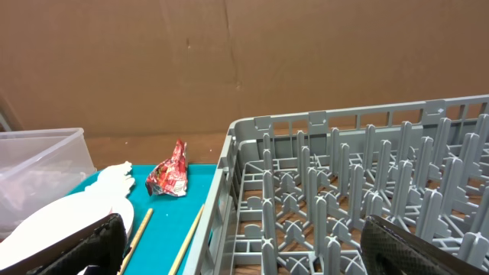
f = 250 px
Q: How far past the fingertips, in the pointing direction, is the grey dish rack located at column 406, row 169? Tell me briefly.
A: 16.7 cm in the pointing direction.
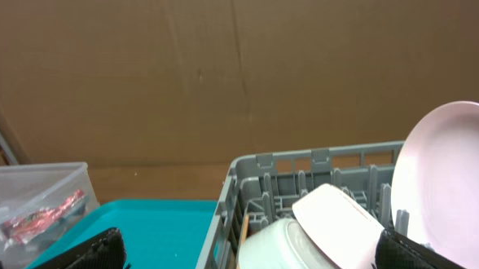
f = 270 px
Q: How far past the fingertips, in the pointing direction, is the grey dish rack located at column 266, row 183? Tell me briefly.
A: 32.6 cm in the pointing direction.
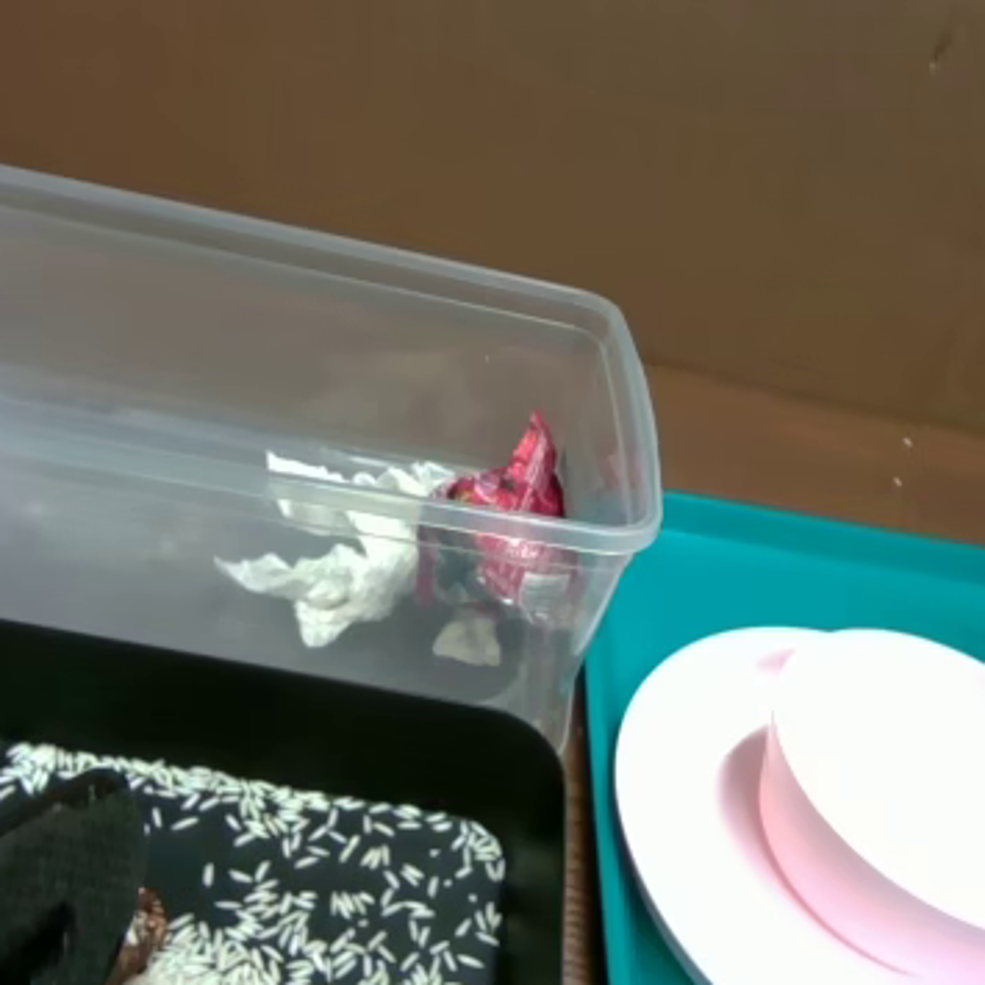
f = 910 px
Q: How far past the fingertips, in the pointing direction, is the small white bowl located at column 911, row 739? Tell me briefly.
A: 16.6 cm in the pointing direction.
